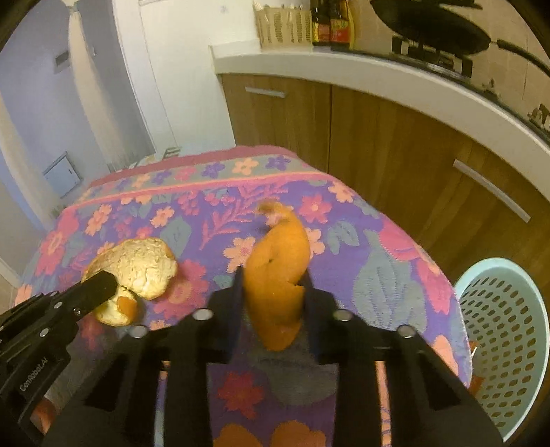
Prompt: Find the distance between the point at (123,223) and the camera. Give it in centimeters.
Response: Approx. 20.3cm.

Prompt: Length of the straight line joining the point at (237,377) and the point at (257,374)? Give it in centimeters.
Response: Approx. 1.2cm.

Prompt: camera to the point at (257,374) distance pls
Give it in centimeters.
Response: Approx. 10.2cm.

Prompt: The point at (306,302): more than 6cm from the lens or not?
Response: Yes.

Prompt: what is distance of the point at (208,353) to the camera
Give it in centimeters.
Response: Approx. 6.4cm.

Prompt: Of the point at (192,84) and the point at (237,377), which sits deeper in the scene?
Response: The point at (192,84).

